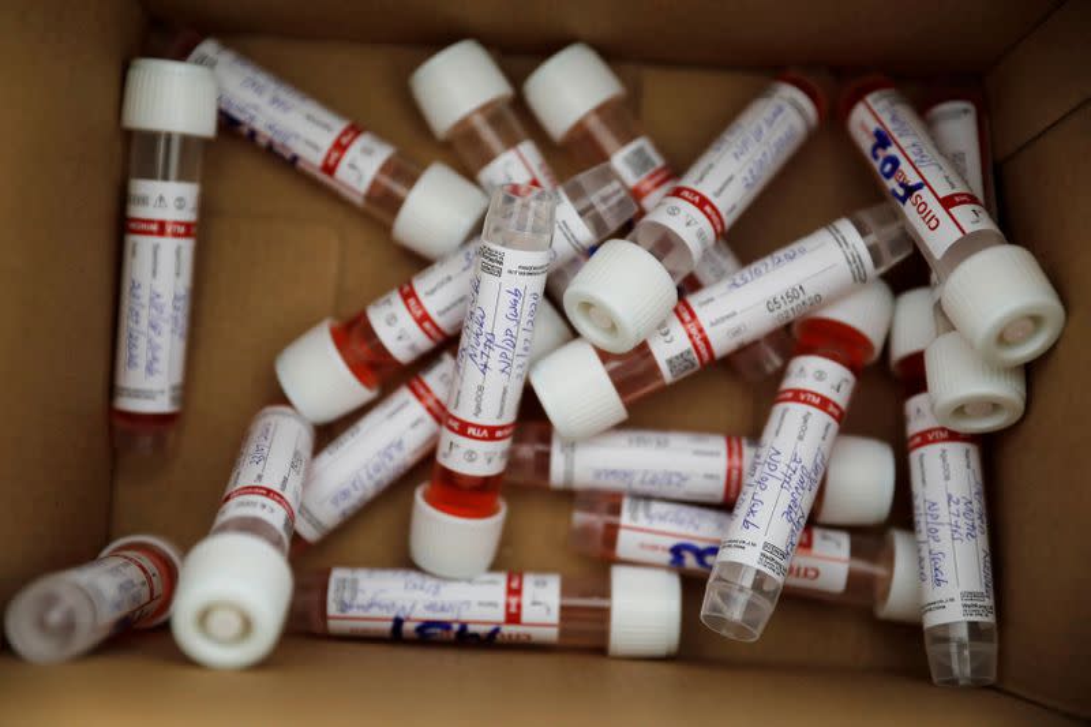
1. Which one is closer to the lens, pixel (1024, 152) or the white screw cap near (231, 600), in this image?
The white screw cap near (231, 600)
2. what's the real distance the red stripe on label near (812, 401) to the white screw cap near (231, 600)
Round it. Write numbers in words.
Fourteen centimetres
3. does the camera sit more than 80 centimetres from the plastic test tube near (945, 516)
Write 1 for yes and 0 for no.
0
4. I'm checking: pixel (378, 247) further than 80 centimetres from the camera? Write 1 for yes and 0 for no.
0
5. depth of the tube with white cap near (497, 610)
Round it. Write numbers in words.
Thirty-six centimetres
